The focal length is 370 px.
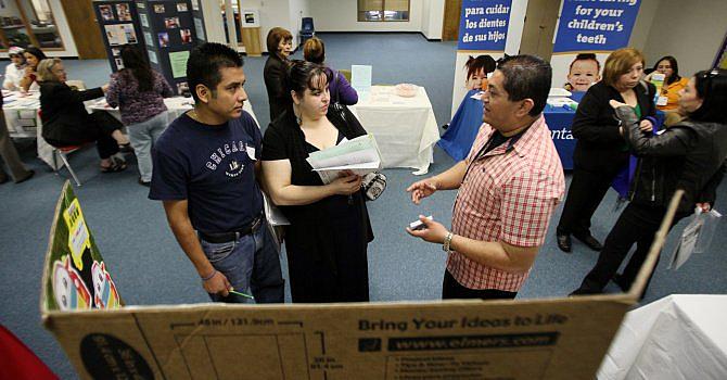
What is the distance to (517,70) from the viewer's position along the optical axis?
1210mm

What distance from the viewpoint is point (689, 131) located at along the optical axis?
173 cm

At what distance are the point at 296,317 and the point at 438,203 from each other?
131 inches

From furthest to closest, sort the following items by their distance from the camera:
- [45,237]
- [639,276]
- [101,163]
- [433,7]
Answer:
[433,7] → [101,163] → [45,237] → [639,276]

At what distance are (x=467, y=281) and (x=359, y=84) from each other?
3.26 metres

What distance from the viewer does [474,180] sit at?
1354mm

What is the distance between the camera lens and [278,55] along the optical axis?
337 cm

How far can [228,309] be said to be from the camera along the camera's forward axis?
18.2 inches

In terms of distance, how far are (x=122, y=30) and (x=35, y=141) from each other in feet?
6.32

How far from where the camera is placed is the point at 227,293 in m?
1.63

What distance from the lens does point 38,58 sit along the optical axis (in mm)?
4512

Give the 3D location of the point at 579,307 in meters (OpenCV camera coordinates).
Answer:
(0.27, 0.15, 0.46)

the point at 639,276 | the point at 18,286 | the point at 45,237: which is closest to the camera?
the point at 639,276

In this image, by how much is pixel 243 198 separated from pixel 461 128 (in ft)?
11.4

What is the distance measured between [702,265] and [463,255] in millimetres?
2634

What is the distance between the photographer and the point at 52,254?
1.99ft

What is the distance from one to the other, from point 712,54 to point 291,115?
23.4ft

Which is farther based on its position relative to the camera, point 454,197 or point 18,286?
point 454,197

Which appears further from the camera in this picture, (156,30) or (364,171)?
(156,30)

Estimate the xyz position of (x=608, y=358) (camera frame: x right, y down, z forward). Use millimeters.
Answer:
(1115, 769, 1681)

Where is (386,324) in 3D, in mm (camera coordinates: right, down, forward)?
(30, 172, 474)

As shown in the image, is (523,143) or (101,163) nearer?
(523,143)

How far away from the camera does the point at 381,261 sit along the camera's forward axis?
114 inches
